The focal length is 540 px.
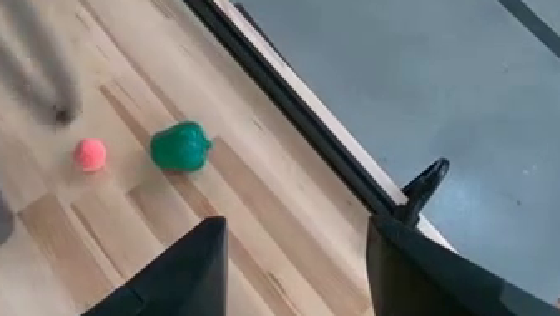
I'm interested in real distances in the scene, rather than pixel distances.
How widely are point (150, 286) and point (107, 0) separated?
1.933 ft

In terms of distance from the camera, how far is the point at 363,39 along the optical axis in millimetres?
1735

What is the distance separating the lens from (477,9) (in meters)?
1.866

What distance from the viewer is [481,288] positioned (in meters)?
0.075

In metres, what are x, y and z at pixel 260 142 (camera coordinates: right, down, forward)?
(-0.021, -0.017, 0.565)

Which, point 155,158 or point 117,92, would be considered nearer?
point 155,158

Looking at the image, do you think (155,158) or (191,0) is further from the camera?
(191,0)

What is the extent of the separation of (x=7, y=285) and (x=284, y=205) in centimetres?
26.6

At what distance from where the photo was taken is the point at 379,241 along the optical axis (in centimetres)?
9.7

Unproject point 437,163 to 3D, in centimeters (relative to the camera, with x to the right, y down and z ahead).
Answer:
(15.9, 0.6, 55.4)

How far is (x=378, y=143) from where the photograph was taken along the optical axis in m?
1.592

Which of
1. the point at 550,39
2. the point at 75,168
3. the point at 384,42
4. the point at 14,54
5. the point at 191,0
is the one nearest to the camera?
the point at 75,168

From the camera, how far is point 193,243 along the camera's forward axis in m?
0.091

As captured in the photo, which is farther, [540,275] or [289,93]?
[540,275]

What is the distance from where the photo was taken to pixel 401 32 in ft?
5.806

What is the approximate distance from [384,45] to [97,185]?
54.21 inches

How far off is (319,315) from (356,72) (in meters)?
1.257

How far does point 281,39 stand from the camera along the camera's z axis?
1.685m

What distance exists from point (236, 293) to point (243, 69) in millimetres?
242

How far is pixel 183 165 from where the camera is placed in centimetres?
51.3

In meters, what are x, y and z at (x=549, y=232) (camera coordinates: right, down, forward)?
(0.763, 0.210, 1.572)

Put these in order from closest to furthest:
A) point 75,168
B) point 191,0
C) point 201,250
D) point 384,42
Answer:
point 201,250 < point 75,168 < point 191,0 < point 384,42
